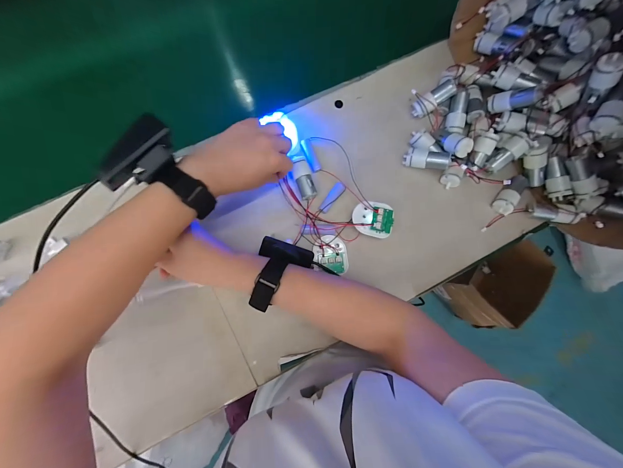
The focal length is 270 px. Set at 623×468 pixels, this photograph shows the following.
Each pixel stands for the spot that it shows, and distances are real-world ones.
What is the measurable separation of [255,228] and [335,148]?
0.165 m

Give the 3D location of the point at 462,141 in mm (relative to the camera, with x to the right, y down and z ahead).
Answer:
(208, -129, 370)

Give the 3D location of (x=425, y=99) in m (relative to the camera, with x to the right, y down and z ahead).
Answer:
(0.171, -0.202, 0.401)

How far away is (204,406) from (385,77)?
1.808ft

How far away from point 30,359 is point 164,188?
14.7 cm

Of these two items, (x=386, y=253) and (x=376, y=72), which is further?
(x=386, y=253)

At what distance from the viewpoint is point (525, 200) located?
0.417 metres

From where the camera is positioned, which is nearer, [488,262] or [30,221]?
[30,221]

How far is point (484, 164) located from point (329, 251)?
0.269 m

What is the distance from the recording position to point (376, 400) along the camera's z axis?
216mm

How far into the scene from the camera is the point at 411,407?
208 millimetres

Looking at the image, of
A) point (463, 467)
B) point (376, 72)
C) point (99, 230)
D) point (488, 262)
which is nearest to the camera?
point (463, 467)

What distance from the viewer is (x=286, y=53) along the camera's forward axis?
686 millimetres

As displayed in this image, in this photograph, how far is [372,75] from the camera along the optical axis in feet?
1.402

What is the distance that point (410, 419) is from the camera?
197mm

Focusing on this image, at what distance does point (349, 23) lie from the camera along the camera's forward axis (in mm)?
645

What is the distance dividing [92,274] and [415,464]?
0.257 metres

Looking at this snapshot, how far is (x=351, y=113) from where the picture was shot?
41.8cm

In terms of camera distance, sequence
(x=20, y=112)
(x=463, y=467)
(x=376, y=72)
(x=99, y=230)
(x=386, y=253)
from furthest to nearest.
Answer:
(x=20, y=112) → (x=386, y=253) → (x=376, y=72) → (x=99, y=230) → (x=463, y=467)

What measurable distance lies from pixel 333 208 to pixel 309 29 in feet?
1.779

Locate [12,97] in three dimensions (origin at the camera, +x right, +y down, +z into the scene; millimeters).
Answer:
(-612, -279, 548)

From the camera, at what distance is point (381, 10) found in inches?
23.91

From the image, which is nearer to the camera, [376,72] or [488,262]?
[376,72]
